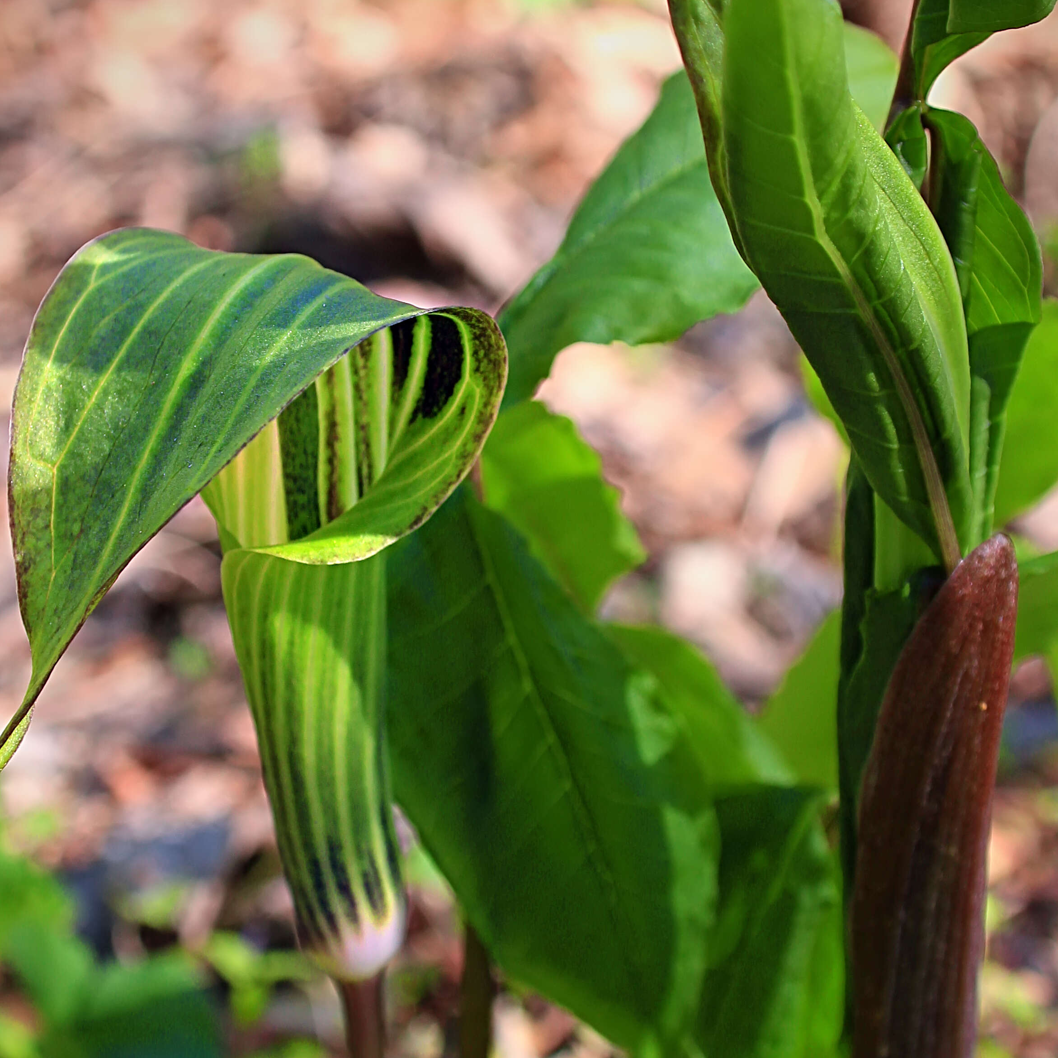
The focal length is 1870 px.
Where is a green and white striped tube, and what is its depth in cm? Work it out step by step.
Pixel: (331, 630)
Endpoints: (319, 960), (349, 352)
Size in pixels = √((349 − 319)² + (960 − 352)²) = 609 px
True size ≈ 6.4 cm
Distance = focal length × true size ÷ size in pixels = 1870 × 6.4 ÷ 609 = 19.7 cm
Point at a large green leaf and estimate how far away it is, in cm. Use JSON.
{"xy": [843, 243], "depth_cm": 15.6}
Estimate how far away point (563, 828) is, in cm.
21.1
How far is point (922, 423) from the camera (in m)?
0.171
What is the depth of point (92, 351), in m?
0.157
